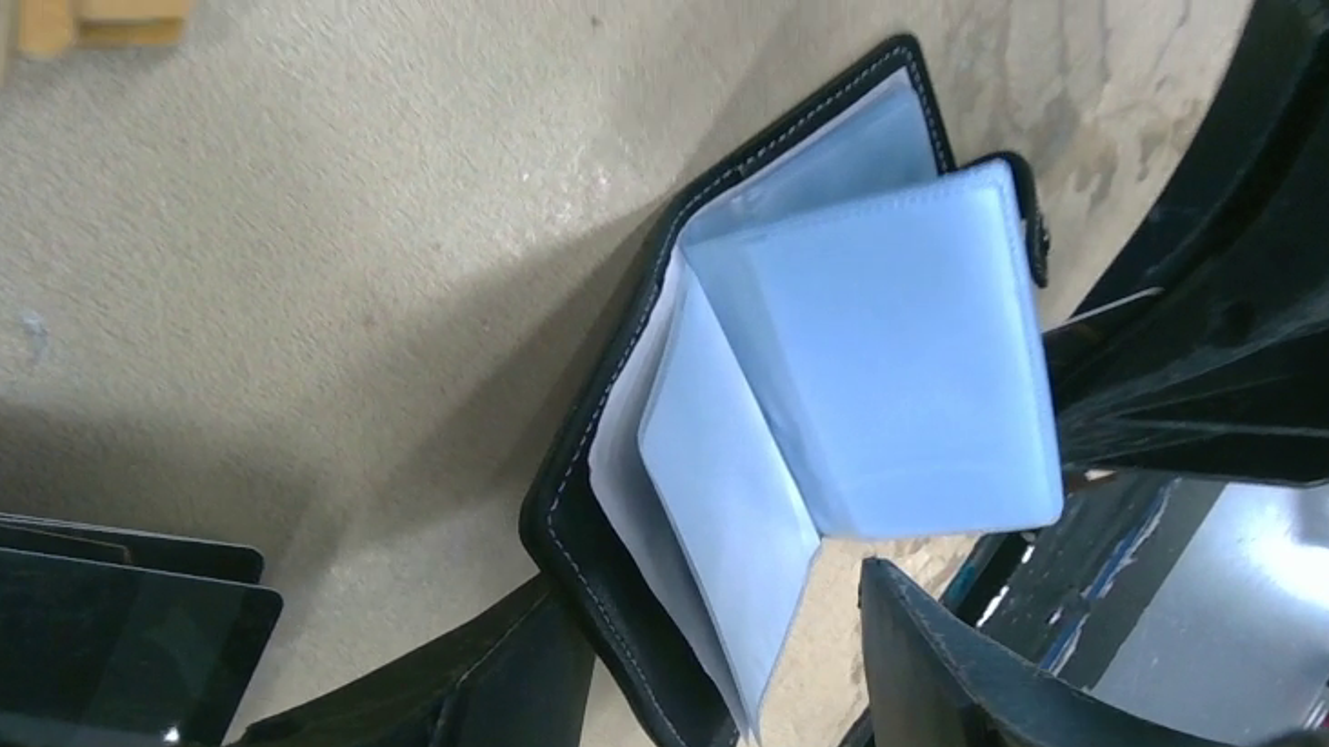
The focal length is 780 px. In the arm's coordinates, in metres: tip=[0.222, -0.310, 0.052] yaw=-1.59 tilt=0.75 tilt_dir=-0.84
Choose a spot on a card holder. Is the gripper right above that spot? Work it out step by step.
Card holder: at (577, 546)
Where the gripper would land: (710, 558)
Gap right in the image: about -0.028 m
Gap up in the image: about 0.012 m
Image right, in the arm's axes = (cos(yaw), sin(yaw)) = (cos(-1.59), sin(-1.59)) = (-0.019, -1.000)
Image up, in the arm's axes = (-sin(yaw), cos(yaw)) = (1.000, -0.019)
Move = gap right * image right + gap up * image up = -0.028 * (-0.019, -1.000) + 0.012 * (1.000, -0.019) = (0.013, 0.028) m
Goal = tip + move = (0.222, -0.310) + (0.013, 0.028) = (0.235, -0.282) m
Distance to move = sqrt(0.013^2 + 0.028^2) = 0.031 m
Lined up (within 0.02 m)? 0.031 >= 0.02, so no
